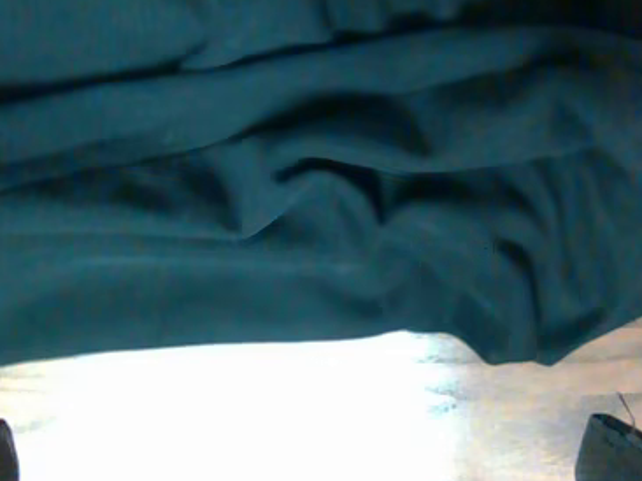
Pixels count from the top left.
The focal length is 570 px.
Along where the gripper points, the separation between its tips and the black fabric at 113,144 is 15.8 centimeters.
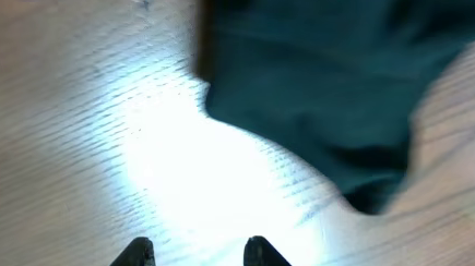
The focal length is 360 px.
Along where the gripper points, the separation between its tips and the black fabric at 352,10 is 11.4 centimeters.
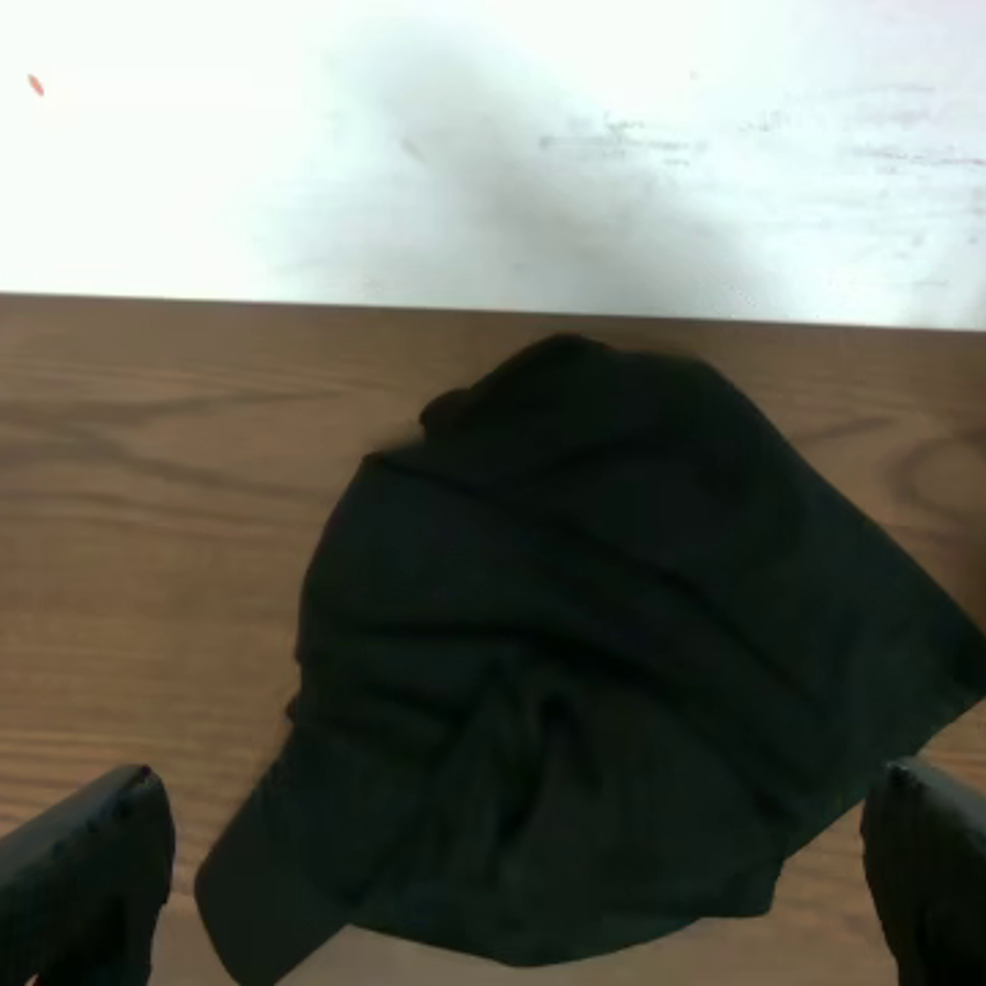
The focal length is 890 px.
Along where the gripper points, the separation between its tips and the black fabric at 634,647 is 29.7 centimeters.
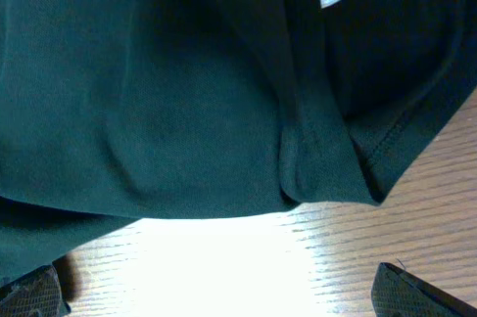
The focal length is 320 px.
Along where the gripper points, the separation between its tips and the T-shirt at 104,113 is 9.0 centimeters.
